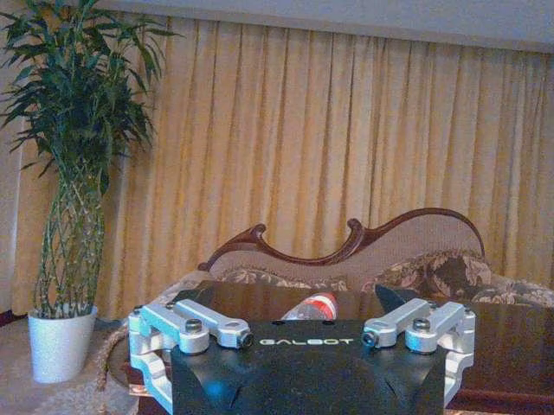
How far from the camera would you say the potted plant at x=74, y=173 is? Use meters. The distance from the camera to the potted plant at x=74, y=173 is 1.83 metres.
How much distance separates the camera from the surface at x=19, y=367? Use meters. The distance between the lens and the surface at x=19, y=367 is 1.89 metres.
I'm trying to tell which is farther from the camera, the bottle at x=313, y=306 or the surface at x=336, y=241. For the bottle at x=313, y=306 versus the surface at x=336, y=241, the deeper object is the surface at x=336, y=241.
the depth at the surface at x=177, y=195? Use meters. The distance from the camera to the surface at x=177, y=195 comes out to 2.55 metres.
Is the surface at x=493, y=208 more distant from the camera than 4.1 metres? no
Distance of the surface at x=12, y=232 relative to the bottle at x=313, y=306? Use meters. A straight line from the bottle at x=313, y=306 to the surface at x=12, y=232 would be 2.78 metres long.
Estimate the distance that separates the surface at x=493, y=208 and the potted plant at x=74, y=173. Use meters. The estimated distance from the potted plant at x=74, y=173 to the surface at x=493, y=208 is 2.89 metres.
